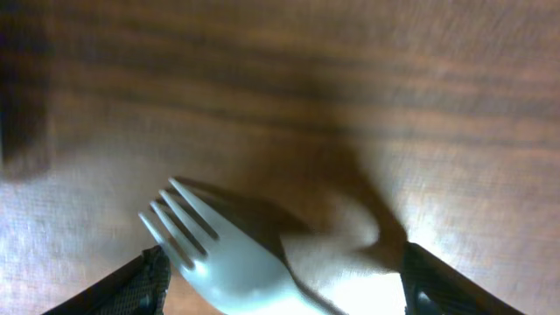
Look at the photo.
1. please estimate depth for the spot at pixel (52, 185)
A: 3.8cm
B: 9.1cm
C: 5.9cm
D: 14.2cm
B
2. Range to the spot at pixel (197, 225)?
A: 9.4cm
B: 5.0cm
A
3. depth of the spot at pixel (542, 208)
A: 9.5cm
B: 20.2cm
A
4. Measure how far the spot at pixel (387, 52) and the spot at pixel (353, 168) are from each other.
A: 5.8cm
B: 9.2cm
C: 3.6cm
C
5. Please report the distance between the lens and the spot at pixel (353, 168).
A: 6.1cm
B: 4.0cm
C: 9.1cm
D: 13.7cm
C
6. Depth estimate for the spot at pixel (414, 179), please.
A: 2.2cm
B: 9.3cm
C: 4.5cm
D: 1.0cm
B
